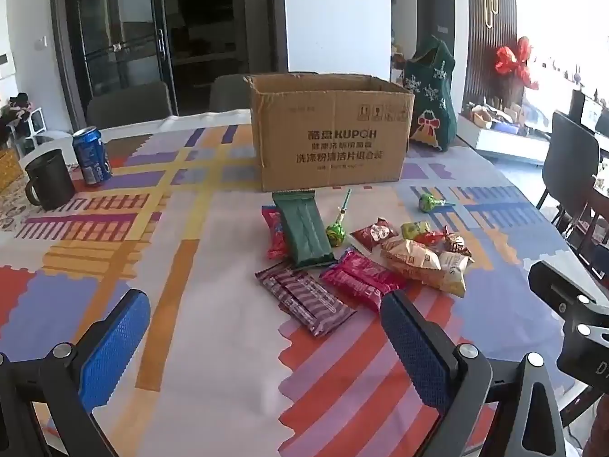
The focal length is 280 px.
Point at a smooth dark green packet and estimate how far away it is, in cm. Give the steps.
Pixel: (304, 232)
Endpoints: (292, 191), (316, 266)
Size in the image = √((316 - 292)² + (266 - 191)²) = 79 px
Physical size ≈ 8.7 cm
Depth = focal length · physical size / size in the image = 280 · 8.7 / 79 = 30.8 cm
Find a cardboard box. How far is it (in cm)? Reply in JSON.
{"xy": [337, 129], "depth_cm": 35.6}
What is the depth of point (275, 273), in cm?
27.6
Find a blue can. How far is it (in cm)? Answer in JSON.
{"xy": [90, 150], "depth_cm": 43.7}
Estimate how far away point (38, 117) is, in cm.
149.5
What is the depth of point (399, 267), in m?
0.243
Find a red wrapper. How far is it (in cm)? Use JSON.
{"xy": [279, 251], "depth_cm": 29.3}
